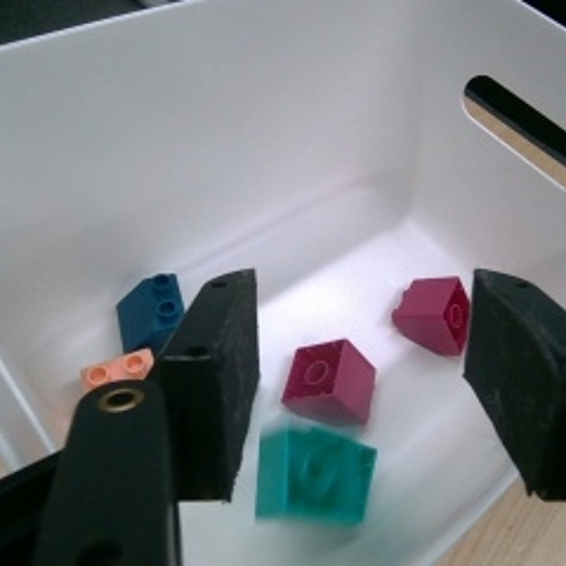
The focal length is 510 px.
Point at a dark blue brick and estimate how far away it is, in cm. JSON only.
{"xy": [149, 310], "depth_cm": 23.9}
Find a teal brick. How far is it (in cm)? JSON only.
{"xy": [314, 472], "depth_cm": 21.5}
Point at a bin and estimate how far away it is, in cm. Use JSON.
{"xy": [168, 142], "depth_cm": 22.1}
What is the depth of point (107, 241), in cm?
23.5
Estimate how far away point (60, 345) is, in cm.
24.5
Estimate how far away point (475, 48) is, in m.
0.26
